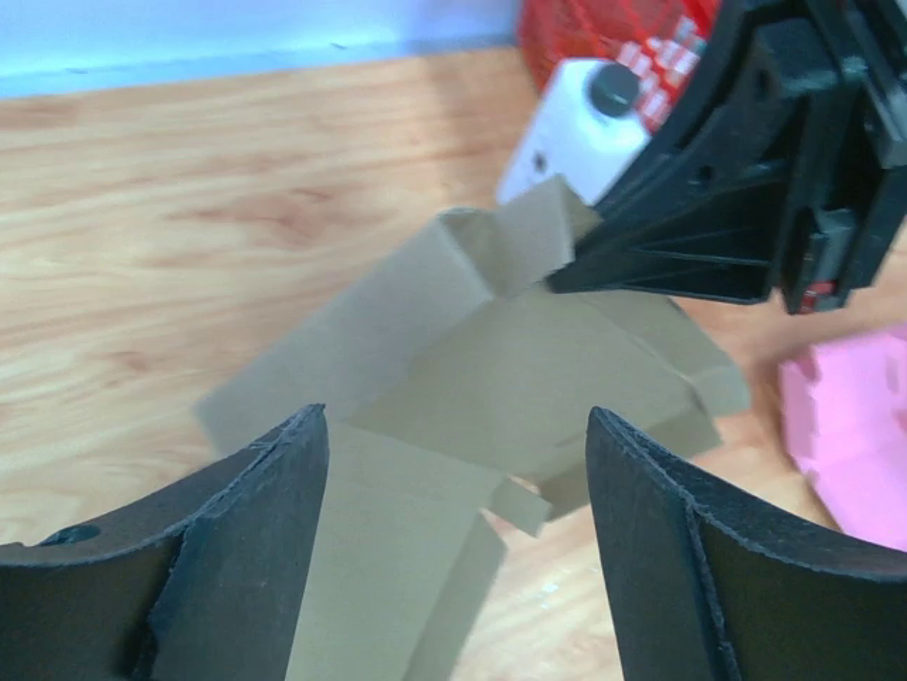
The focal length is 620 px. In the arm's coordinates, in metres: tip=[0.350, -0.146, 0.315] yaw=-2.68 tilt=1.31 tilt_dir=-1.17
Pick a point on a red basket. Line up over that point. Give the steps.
Red basket: at (648, 34)
Spot straight below the gripper: (365, 542)
Error right in the image: about 0.163 m
Error up in the image: about 0.329 m
Image right, in the arm's axes = (cos(yaw), sin(yaw)) = (cos(-2.68), sin(-2.68)) = (-0.895, -0.445)
Image up, in the arm's axes = (-sin(yaw), cos(yaw)) = (0.445, -0.895)
Move = error right * image right + error up * image up = 0.163 * (-0.895, -0.445) + 0.329 * (0.445, -0.895) = (0.001, -0.367) m
New position = tip + move = (0.350, -0.146) + (0.001, -0.367) = (0.351, -0.513) m
Distance to move = sqrt(0.001^2 + (-0.367)^2) = 0.367 m
Lined up before moving (within 0.02 m)? 0.367 >= 0.02, so no
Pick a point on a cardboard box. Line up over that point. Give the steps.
Cardboard box: at (486, 407)
Spot straight below the gripper: (365, 542)
Error right in the image: about 0.047 m
Error up in the image: about 0.052 m
Image right, in the arm's axes = (cos(yaw), sin(yaw)) = (cos(-2.68), sin(-2.68)) = (-0.895, -0.445)
Image up, in the arm's axes = (-sin(yaw), cos(yaw)) = (0.445, -0.895)
Move = error right * image right + error up * image up = 0.047 * (-0.895, -0.445) + 0.052 * (0.445, -0.895) = (-0.019, -0.067) m
New position = tip + move = (0.350, -0.146) + (-0.019, -0.067) = (0.331, -0.213) m
Distance to move = sqrt((-0.019)^2 + (-0.067)^2) = 0.070 m
Lined up before moving (within 0.02 m)? 0.070 >= 0.02, so no
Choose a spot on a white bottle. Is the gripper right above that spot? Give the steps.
White bottle: at (586, 138)
Spot straight below the gripper: (365, 542)
Error right in the image: about 0.116 m
Error up in the image: about 0.242 m
Image right, in the arm's axes = (cos(yaw), sin(yaw)) = (cos(-2.68), sin(-2.68)) = (-0.895, -0.445)
Image up, in the arm's axes = (-sin(yaw), cos(yaw)) = (0.445, -0.895)
Move = error right * image right + error up * image up = 0.116 * (-0.895, -0.445) + 0.242 * (0.445, -0.895) = (0.004, -0.268) m
New position = tip + move = (0.350, -0.146) + (0.004, -0.268) = (0.354, -0.414) m
Distance to move = sqrt(0.004^2 + (-0.268)^2) = 0.268 m
Lined up (within 0.02 m)? 0.268 >= 0.02, so no
